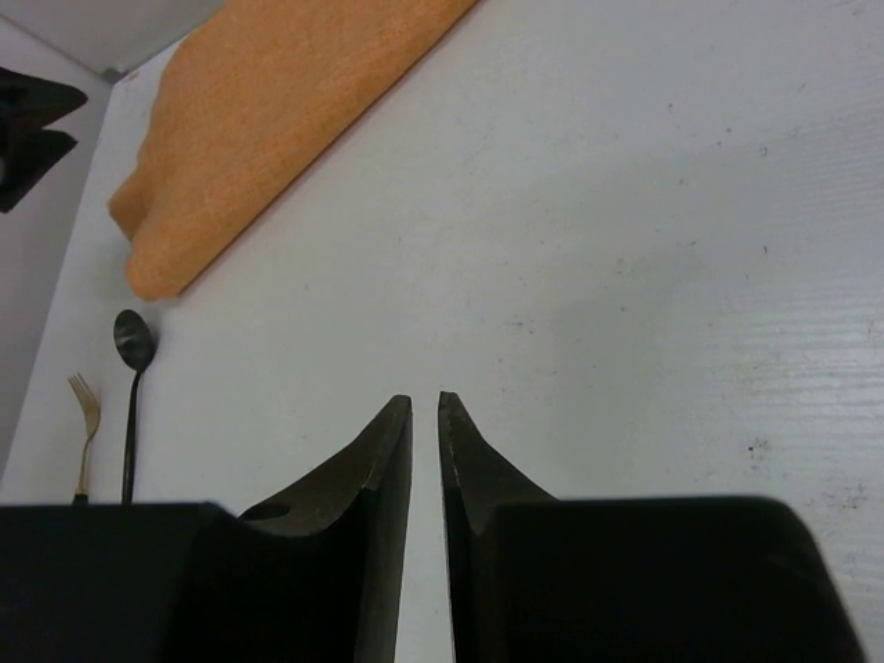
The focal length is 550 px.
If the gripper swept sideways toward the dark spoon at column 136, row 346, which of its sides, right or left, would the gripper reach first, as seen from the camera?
right
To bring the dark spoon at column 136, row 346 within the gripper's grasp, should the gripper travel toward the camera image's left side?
yes
